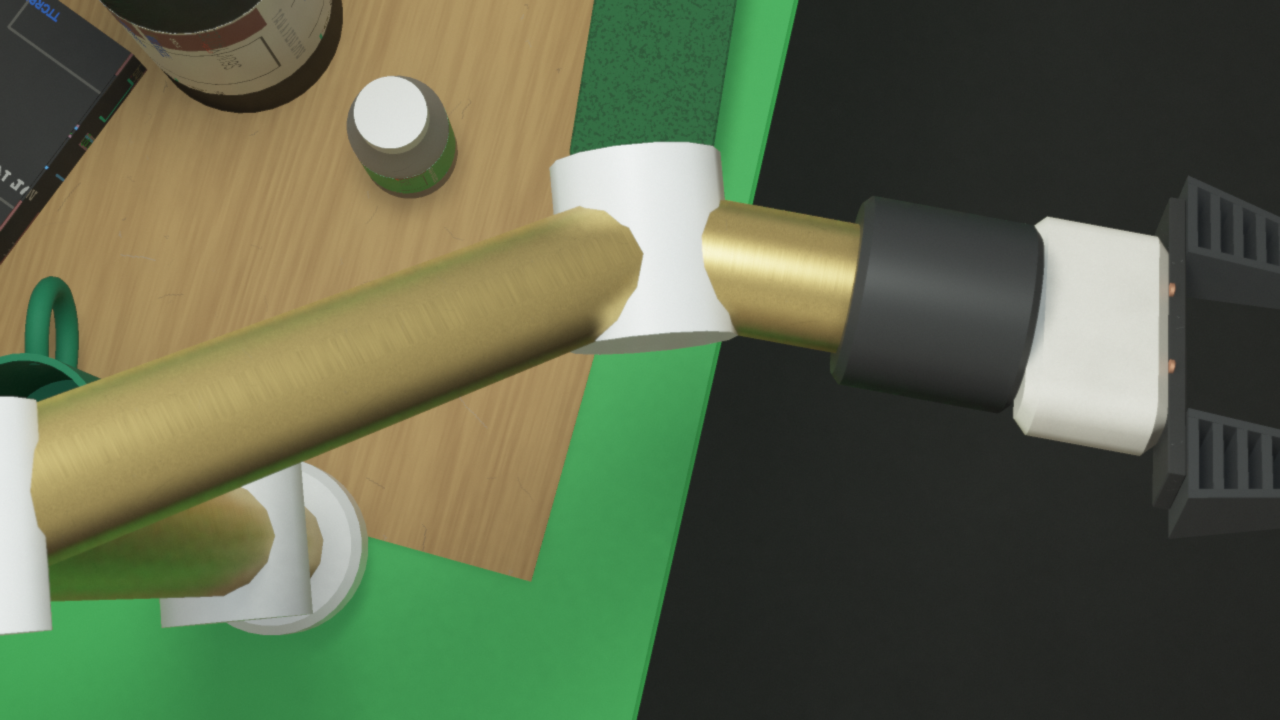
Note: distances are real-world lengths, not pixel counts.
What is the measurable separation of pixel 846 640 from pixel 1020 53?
0.470 m

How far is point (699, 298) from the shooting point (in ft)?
2.648

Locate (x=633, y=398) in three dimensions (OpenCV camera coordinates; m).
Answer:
(-0.003, 0.017, 1.093)

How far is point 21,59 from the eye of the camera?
1.072 m

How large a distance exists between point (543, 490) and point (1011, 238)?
335 millimetres

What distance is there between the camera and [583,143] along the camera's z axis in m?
1.063

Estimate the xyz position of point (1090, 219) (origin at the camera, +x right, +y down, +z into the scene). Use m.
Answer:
(0.345, -0.108, 1.885)

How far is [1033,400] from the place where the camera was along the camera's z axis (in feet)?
2.627

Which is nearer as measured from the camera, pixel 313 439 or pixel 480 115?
pixel 313 439

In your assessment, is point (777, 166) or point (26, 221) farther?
point (777, 166)

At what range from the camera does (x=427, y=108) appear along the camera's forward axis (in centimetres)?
102.0

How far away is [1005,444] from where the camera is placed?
1868mm

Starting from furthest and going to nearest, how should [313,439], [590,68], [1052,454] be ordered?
[1052,454] > [590,68] > [313,439]

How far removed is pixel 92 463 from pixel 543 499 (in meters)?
0.425

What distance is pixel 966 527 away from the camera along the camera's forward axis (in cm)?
186.2

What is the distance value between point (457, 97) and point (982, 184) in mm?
857

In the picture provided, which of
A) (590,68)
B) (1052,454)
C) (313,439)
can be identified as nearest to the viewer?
(313,439)

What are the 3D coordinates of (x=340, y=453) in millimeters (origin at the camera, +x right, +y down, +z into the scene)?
(-132, 41, 1088)

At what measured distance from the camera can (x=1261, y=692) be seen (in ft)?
6.069

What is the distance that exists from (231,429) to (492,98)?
425 millimetres

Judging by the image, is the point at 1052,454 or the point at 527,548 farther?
the point at 1052,454

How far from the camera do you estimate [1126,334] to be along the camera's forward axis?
817 mm

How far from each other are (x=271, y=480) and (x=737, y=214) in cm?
22.4
